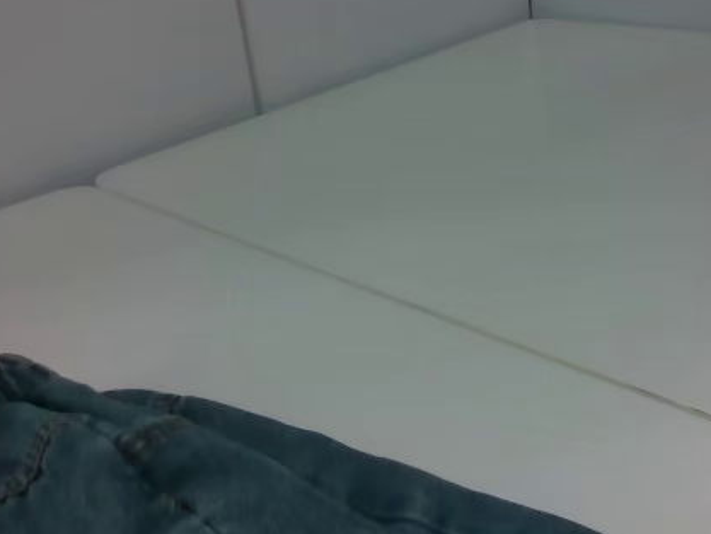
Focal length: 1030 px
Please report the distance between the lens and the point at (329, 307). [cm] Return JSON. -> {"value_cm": 59.5}
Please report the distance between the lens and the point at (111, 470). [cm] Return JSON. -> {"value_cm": 43.8}
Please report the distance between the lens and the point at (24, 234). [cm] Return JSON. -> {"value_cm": 77.2}
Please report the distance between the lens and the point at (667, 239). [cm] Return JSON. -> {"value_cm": 61.7}
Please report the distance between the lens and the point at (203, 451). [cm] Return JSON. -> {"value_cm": 43.9}
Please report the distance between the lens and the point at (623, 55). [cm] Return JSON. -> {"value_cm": 100.0}
